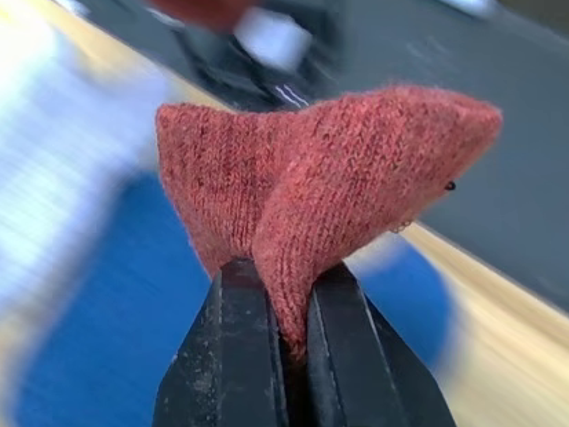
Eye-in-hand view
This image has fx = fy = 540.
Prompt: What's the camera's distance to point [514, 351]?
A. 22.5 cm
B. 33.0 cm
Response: A

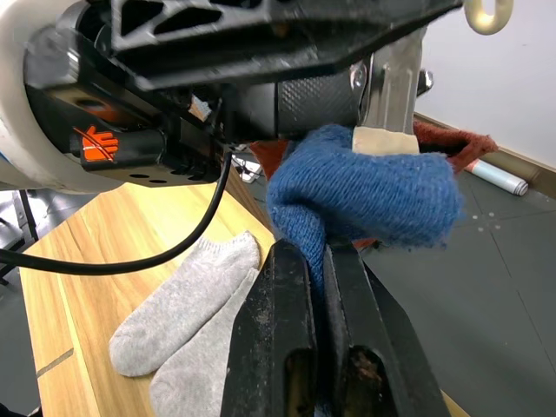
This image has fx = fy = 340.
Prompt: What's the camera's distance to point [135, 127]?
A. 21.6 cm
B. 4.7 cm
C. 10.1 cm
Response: C

